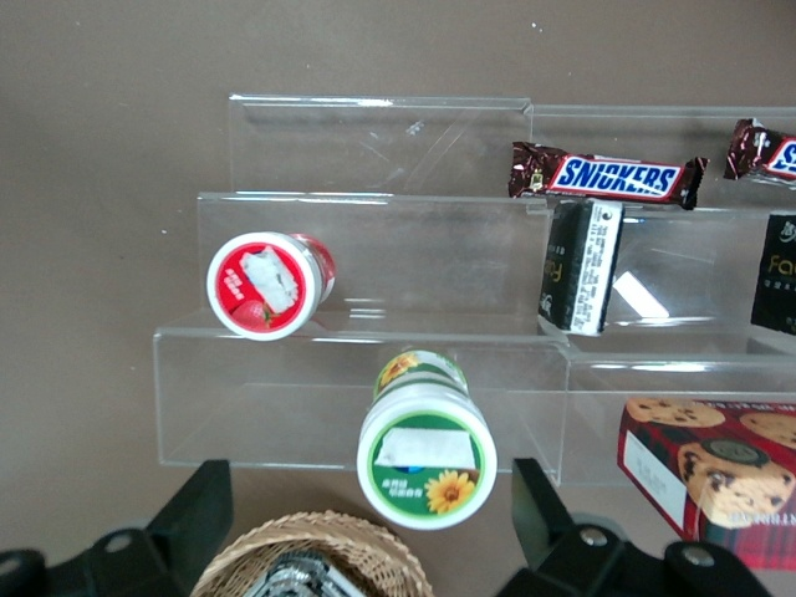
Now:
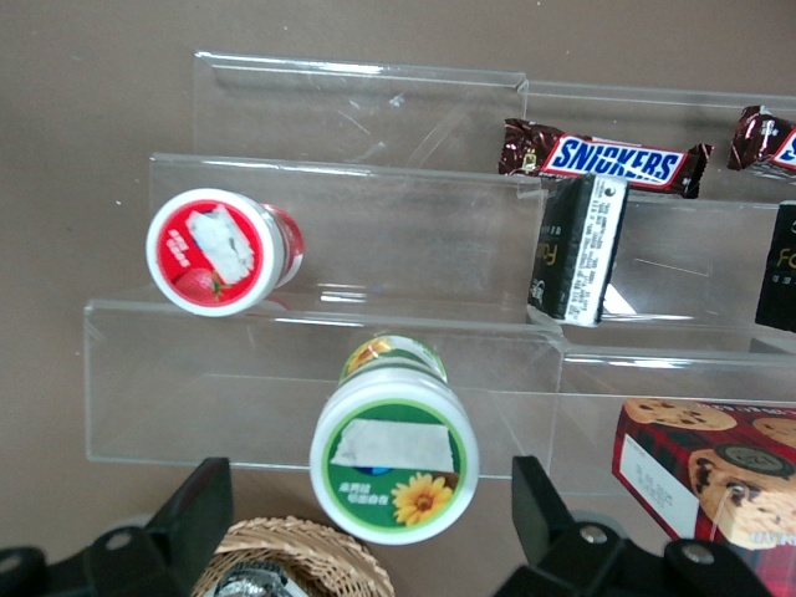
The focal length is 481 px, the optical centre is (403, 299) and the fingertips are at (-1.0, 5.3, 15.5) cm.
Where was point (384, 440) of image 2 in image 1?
[417, 444]
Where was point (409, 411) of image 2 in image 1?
[437, 420]
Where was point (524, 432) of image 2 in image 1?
[538, 429]
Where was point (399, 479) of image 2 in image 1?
[431, 475]
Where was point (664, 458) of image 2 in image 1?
[659, 451]
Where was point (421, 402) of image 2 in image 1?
[446, 412]
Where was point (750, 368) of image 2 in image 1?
[743, 368]
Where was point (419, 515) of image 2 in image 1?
[448, 505]
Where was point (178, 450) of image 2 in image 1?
[236, 454]
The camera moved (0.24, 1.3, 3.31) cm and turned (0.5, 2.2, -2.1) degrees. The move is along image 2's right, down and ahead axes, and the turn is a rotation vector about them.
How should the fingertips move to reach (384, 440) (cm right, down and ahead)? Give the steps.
Same point in image 1: (417, 444)
Lens distortion: small
With the camera's turn undone = (417, 444) rotated by (-0.5, -2.2, 2.1) degrees = (393, 449)
Parallax in x = 393 - 384 = 9 px, too small to triangulate
Estimated depth ≈ 15.0 cm
Right of the camera = (x - centre x) · depth / focal length = (384 - 403) · 15.0 / 481 = -0.6 cm
Down from the camera = (y - centre y) · depth / focal length = (440 - 299) · 15.0 / 481 = 4.4 cm
From the fingertips = (right, down, depth) - fingertips = (-0.6, 4.4, 15.0) - (-1.0, 5.3, 15.5) = (0.4, -0.9, -0.5) cm
If I closed now, would that point be between the fingertips? yes
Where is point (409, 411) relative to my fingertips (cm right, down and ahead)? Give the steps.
Same point in image 1: (437, 420)
Lens distortion: small, but the shift is too small to rely on once the turn is undone
Estimated depth ≈ 15.0 cm
Right of the camera = (x - centre x) · depth / focal length = (409 - 403) · 15.0 / 481 = 0.2 cm
Down from the camera = (y - centre y) · depth / focal length = (411 - 299) · 15.0 / 481 = 3.5 cm
From the fingertips = (right, down, depth) - fingertips = (0.2, 3.5, 15.0) - (-1.0, 5.3, 15.5) = (1.2, -1.8, -0.5) cm
If I closed now, would that point be between the fingertips? no
